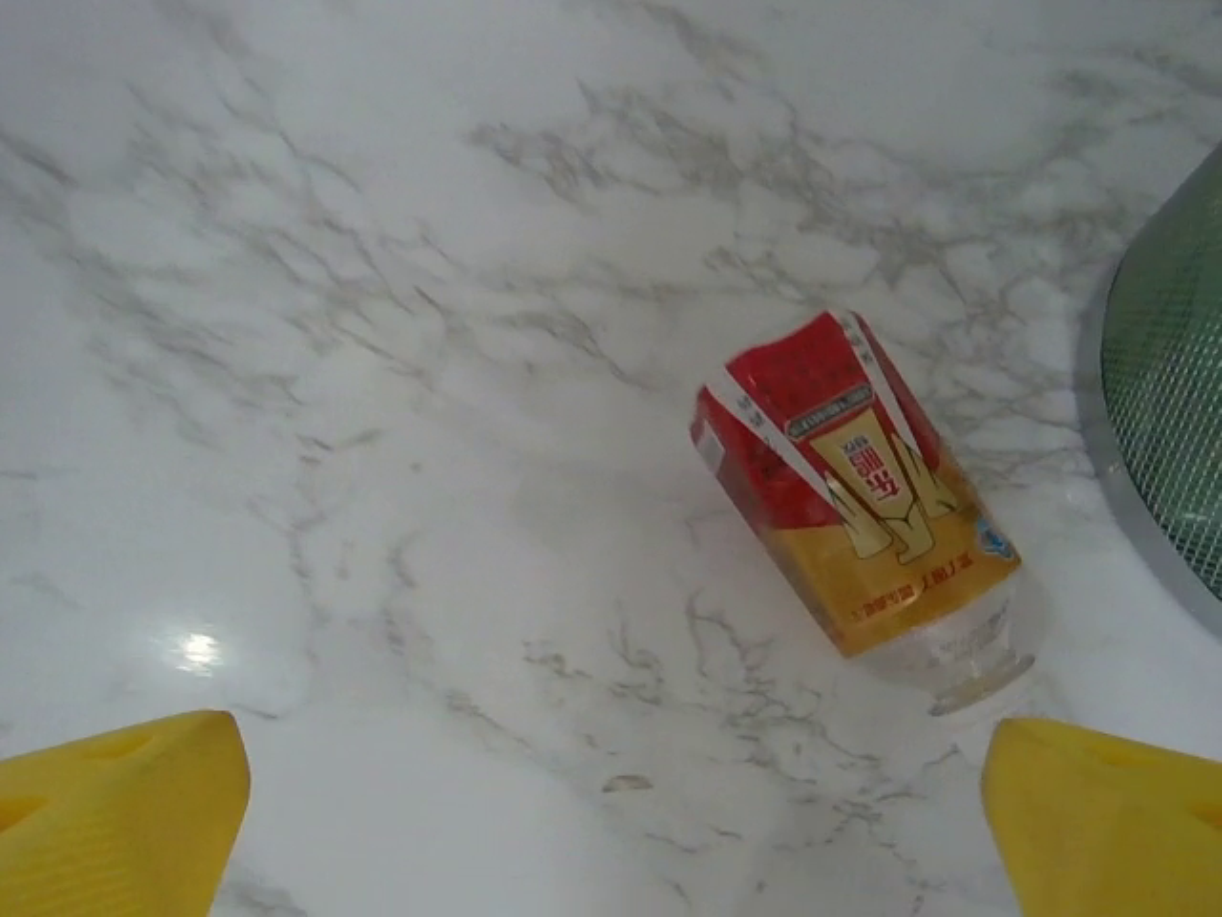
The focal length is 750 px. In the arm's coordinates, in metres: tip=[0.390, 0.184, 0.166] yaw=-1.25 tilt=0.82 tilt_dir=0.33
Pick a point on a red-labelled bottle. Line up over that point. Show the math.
Red-labelled bottle: at (854, 503)
Where the gripper would land: (618, 764)
Gap right in the picture ≈ 0.063 m
Gap up in the picture ≈ 0.066 m
Picture right, in the arm's axes = (cos(yaw), sin(yaw)) = (cos(-1.25), sin(-1.25)) = (0.315, -0.949)
Picture up, in the arm's axes = (-sin(yaw), cos(yaw)) = (0.949, 0.315)
Move = gap right * picture right + gap up * picture up = 0.063 * (0.315, -0.949) + 0.066 * (0.949, 0.315) = (0.082, -0.039) m
New position = tip + move = (0.390, 0.184) + (0.082, -0.039) = (0.472, 0.145) m
Length of the move = sqrt(0.082^2 + (-0.039)^2) = 0.091 m
Lined up already (within 0.02 m)? 0.091 >= 0.02, so no
